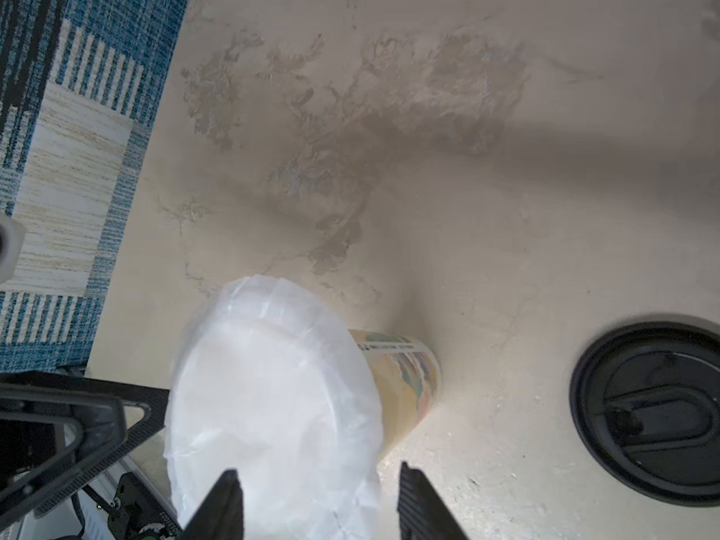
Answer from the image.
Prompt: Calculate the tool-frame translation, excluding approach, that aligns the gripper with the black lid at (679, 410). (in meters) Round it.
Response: The gripper should go 0.19 m to the right and 0.06 m down.

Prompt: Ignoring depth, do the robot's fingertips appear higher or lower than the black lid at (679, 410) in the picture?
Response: In the picture, the robot's fingertips appear lower than the black lid at (679, 410).

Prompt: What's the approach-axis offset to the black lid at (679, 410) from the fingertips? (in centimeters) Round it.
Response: About 9 cm, forward only.

